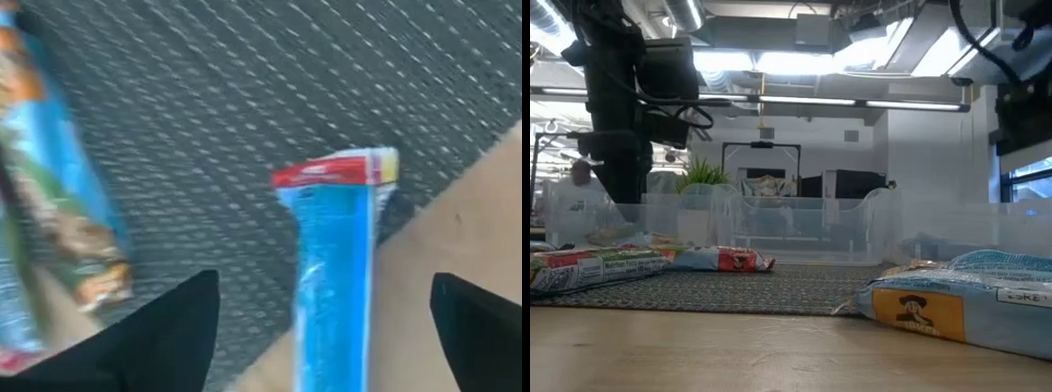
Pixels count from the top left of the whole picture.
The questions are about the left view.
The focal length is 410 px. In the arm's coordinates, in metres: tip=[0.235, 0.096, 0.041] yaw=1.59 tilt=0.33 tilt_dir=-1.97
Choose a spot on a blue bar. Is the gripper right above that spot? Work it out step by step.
Blue bar: at (333, 298)
Spot straight below the gripper: (333, 292)
Offset right in the picture ≈ 0.000 m
Offset up in the picture ≈ -0.002 m
Picture right, in the arm's axes = (cos(yaw), sin(yaw)) = (cos(1.59), sin(1.59)) = (-0.019, 1.000)
Picture up, in the arm's axes = (-sin(yaw), cos(yaw)) = (-1.000, -0.019)
Move = offset right × picture right + offset up × picture up = 0.000 × (-0.019, 1.000) + (-0.002) × (-1.000, -0.019) = (0.002, 0.000) m
New position = tip + move = (0.235, 0.096) + (0.002, 0.000) = (0.237, 0.096) m
Length of the move = √(0.002² + 0.000²) = 0.002 m
Lined up (within 0.02 m)? 0.002 < 0.02, so yes
